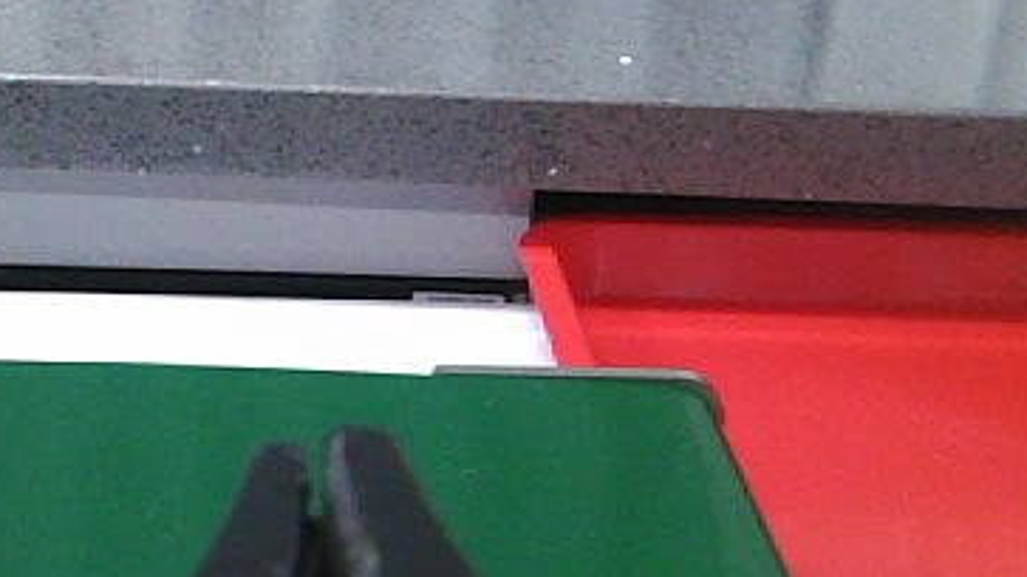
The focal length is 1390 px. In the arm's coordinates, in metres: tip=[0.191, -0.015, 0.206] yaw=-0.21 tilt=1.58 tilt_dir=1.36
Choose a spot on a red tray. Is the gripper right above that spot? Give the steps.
Red tray: pixel (946, 425)
Where the gripper would land: below the picture
Gap right in the picture ≈ 0.218 m
Gap up in the picture ≈ 0.333 m
Picture right, in the arm's axes = (cos(yaw), sin(yaw)) = (cos(-0.21), sin(-0.21)) = (0.978, -0.208)
Picture up, in the arm's axes = (-sin(yaw), cos(yaw)) = (0.208, 0.978)
Move = gap right × picture right + gap up × picture up = 0.218 × (0.978, -0.208) + 0.333 × (0.208, 0.978) = (0.282, 0.280) m
Target = tip + move = (0.191, -0.015) + (0.282, 0.280) = (0.473, 0.265) m
Length of the move = √(0.282² + 0.280²) = 0.397 m
Lined up (within 0.02 m)? 0.397 ≥ 0.02, so no
